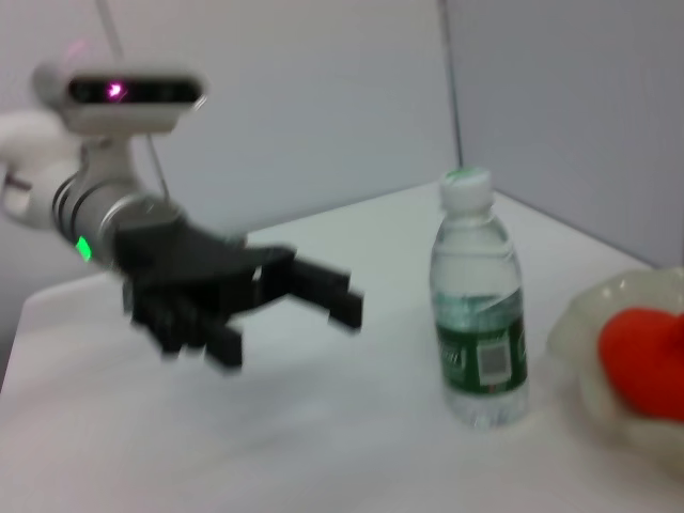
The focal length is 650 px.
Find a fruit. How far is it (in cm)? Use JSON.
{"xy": [647, 359], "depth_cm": 41.2}
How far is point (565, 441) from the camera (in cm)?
42.7
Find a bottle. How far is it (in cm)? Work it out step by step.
Position in the image: (479, 310)
Opposite edges: (463, 169), (491, 426)
Size in the image = sqrt((491 - 463)**2 + (426 - 169)**2) = 259 px
Physical size ~ 17.8 cm
Distance from the camera = focal length * physical size / size in the image = 650 * 17.8 / 259 = 44.7 cm
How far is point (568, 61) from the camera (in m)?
0.64
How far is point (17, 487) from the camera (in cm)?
47.2
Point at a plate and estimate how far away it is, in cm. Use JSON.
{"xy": [580, 333], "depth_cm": 45.6}
